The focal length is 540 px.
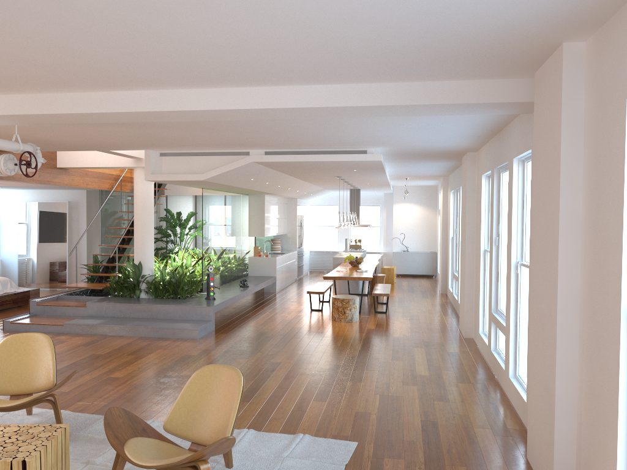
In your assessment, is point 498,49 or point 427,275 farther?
point 427,275

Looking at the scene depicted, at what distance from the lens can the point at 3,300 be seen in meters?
9.91

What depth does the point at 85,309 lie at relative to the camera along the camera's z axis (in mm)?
8654

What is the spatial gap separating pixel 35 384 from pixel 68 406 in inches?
23.7

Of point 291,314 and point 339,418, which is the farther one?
point 291,314

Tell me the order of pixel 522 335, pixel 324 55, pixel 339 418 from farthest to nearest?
pixel 522 335
pixel 339 418
pixel 324 55

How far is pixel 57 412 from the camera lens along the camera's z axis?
4.18 metres

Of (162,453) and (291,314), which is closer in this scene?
(162,453)

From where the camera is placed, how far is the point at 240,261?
12087 mm

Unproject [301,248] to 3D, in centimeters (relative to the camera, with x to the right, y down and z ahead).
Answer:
(-34, 40, 1558)

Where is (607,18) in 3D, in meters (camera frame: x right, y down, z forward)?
(1.53, -1.12, 2.82)

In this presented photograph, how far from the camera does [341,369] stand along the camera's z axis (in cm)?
627

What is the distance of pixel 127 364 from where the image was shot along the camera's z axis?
6.40m

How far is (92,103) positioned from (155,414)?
2.75 meters

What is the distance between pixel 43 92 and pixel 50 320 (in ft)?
15.9

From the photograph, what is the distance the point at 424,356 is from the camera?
6.88m

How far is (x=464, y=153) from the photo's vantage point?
26.1ft

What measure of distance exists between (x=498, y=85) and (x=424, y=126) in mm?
1585

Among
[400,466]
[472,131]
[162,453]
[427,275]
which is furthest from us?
[427,275]

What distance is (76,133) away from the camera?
628 cm

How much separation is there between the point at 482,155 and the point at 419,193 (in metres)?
9.25

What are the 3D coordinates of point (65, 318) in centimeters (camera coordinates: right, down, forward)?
(-390, 131, 853)

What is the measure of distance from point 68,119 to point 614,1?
4.32 meters
